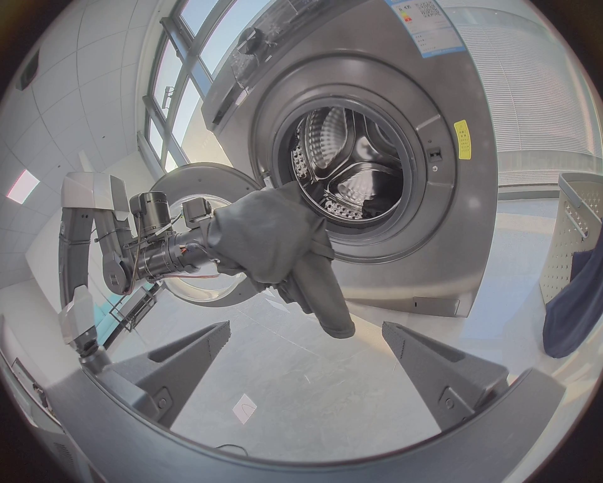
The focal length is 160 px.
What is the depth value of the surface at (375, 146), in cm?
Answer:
45.0 centimeters
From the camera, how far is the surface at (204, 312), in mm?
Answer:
1019 millimeters
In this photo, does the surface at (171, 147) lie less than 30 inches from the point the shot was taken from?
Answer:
no
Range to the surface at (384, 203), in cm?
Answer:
42.4 centimeters
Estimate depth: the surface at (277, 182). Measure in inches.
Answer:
16.1 inches
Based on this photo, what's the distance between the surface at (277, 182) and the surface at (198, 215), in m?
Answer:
0.250 meters
